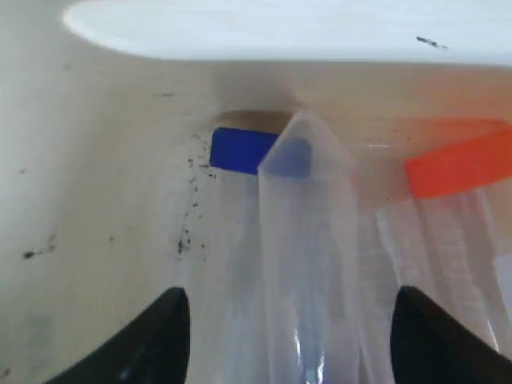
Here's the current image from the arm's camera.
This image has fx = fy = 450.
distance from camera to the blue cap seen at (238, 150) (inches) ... 6.1
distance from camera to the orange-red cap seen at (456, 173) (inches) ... 5.9
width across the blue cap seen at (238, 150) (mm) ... 14
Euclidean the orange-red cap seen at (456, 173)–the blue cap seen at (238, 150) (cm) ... 7.3
